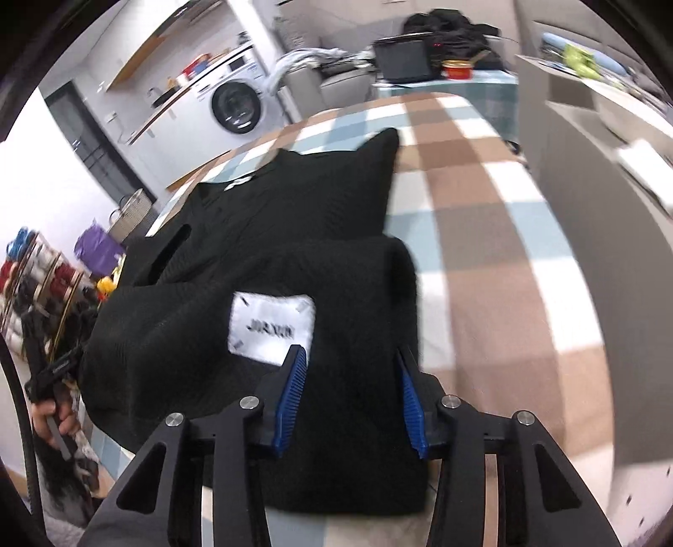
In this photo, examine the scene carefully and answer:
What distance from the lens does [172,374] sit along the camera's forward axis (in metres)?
0.155

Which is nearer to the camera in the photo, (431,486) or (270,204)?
(431,486)

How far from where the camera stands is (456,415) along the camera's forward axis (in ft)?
0.226

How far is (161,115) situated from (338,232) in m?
3.284

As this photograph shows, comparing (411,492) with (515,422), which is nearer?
(515,422)

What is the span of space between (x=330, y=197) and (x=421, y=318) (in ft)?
0.428

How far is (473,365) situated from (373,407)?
61 millimetres

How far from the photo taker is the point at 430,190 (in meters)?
0.216

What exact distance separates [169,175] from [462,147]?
3.634m

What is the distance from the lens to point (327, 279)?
0.147 m

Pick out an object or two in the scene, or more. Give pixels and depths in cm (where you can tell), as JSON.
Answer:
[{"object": "white label", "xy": [271, 326], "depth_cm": 15.9}, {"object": "grey cabinet", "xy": [597, 236]}, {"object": "cloth", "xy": [484, 236], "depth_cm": 17.1}, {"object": "red bowl", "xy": [457, 70]}, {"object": "dark box", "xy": [404, 59]}]

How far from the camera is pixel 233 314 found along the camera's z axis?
0.170 metres

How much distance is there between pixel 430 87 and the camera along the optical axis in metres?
0.744

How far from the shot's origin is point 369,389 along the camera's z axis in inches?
4.62

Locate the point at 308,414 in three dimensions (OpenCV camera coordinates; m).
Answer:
(-0.021, 0.066, 0.126)

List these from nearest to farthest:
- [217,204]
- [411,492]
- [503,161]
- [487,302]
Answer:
1. [411,492]
2. [487,302]
3. [503,161]
4. [217,204]

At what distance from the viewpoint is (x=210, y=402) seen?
15.1 cm

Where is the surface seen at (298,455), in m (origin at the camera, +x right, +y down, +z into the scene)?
(-0.027, 0.089, 0.118)
